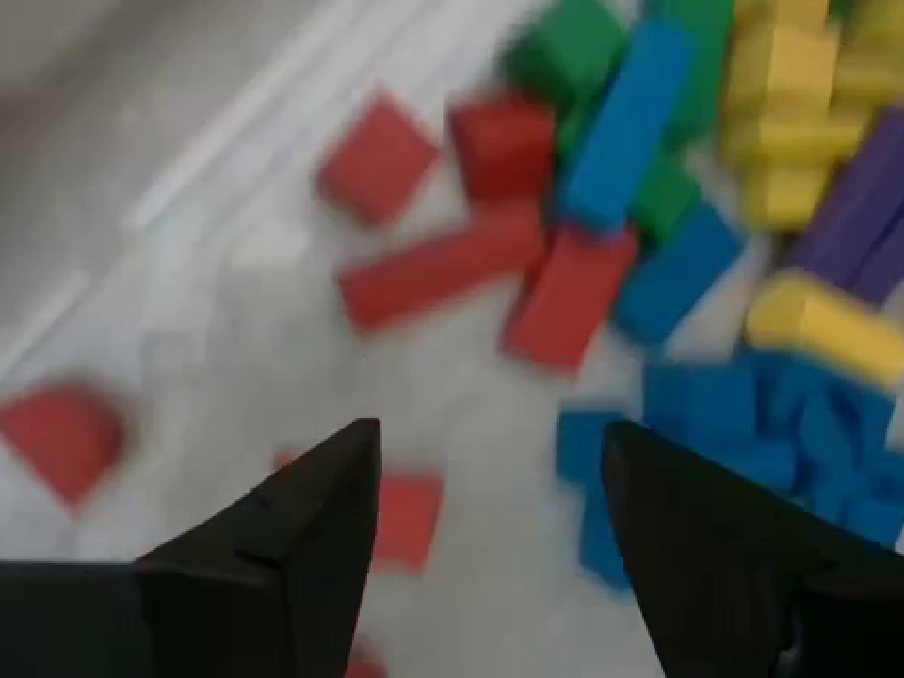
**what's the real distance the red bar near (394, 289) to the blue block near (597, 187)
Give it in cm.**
The straight-line distance between the red bar near (394, 289) and the blue block near (597, 187) is 7.9 centimeters.

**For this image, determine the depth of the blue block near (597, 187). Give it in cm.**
From where the picture was taken, the blue block near (597, 187) is about 21.1 centimeters away.

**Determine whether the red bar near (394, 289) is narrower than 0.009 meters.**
No

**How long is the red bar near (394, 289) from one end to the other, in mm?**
The real-world length of the red bar near (394, 289) comes to approximately 76 millimeters.

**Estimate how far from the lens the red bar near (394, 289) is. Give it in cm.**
The camera is separated from the red bar near (394, 289) by 20.9 centimeters.

